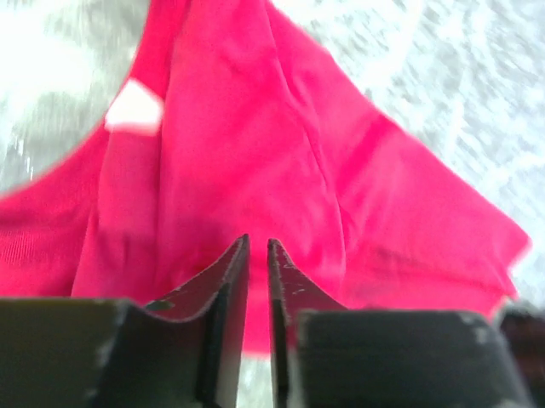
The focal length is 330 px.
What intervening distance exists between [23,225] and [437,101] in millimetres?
350

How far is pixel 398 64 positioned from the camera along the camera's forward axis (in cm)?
28.8

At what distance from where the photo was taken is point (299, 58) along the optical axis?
0.734ft

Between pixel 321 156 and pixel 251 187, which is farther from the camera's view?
pixel 321 156

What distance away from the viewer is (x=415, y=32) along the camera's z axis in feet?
0.953

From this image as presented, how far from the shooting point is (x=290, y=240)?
244 millimetres

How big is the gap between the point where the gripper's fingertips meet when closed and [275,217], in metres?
0.086

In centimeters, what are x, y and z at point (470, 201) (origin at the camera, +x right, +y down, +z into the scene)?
(24.1, -0.5, 40.0)

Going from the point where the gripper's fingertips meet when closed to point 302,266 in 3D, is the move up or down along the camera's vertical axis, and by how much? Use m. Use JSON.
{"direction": "down", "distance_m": 0.029}

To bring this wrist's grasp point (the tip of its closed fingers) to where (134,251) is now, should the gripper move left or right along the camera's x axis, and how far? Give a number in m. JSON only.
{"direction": "left", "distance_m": 0.072}

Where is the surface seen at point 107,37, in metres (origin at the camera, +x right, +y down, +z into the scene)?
(-0.086, -0.089, 0.173)

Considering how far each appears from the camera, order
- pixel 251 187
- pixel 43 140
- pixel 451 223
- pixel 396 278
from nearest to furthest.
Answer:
pixel 43 140, pixel 251 187, pixel 396 278, pixel 451 223

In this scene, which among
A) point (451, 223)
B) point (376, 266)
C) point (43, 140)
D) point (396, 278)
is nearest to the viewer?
point (43, 140)

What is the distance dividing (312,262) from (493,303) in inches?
15.67

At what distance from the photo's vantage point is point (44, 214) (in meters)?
0.172

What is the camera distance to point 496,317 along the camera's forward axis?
53.6 centimetres

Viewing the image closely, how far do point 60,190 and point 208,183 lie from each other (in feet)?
0.254

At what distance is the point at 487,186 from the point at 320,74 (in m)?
0.309

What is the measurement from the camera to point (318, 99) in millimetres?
245

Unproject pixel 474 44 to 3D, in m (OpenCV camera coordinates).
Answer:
(0.209, -0.166, 0.338)

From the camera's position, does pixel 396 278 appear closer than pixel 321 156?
No

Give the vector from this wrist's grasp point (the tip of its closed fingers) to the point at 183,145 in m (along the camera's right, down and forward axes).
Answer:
(-0.042, -0.051, 0.033)

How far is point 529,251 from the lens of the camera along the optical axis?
1.787 ft

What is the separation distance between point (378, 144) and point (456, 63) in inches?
5.37

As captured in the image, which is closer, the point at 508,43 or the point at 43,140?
the point at 43,140

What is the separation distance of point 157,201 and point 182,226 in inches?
0.87

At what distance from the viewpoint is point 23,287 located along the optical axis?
0.558 ft
